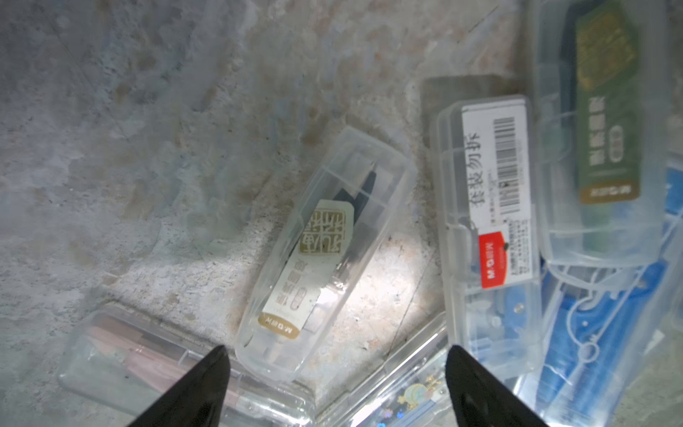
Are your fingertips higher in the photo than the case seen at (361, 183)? Nope
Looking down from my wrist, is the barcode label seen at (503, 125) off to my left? Nope
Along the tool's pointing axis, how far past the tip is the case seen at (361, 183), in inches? 2.3 in
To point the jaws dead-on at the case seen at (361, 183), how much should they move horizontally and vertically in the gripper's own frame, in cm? 1.3 cm right / 4.6 cm up
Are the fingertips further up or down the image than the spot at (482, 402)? Up
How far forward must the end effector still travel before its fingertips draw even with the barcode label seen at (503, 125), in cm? 4.8 cm
